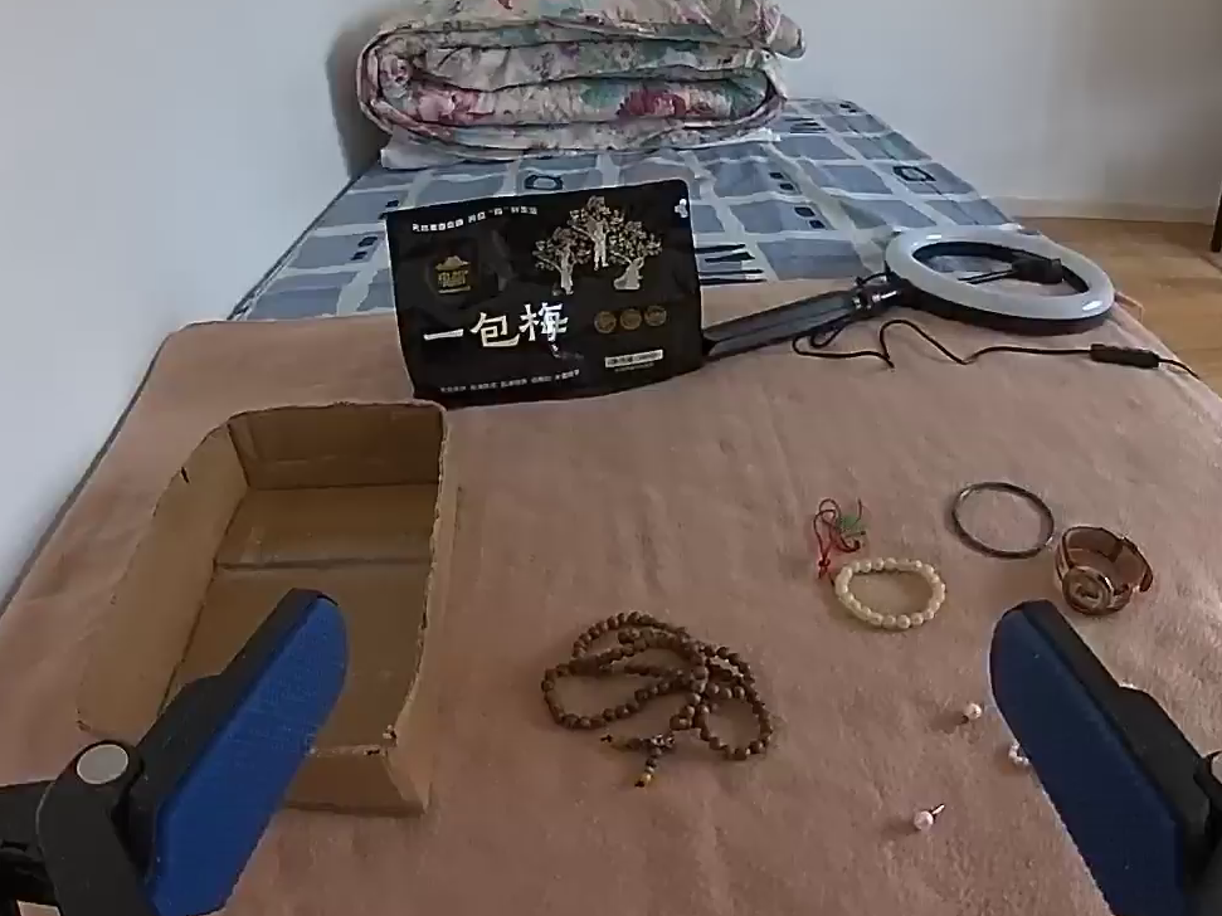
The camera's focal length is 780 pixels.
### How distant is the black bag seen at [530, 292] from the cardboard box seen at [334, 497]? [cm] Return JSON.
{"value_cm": 21.3}

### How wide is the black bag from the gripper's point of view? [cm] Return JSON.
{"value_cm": 15.7}

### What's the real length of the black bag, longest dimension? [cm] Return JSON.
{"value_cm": 23.3}

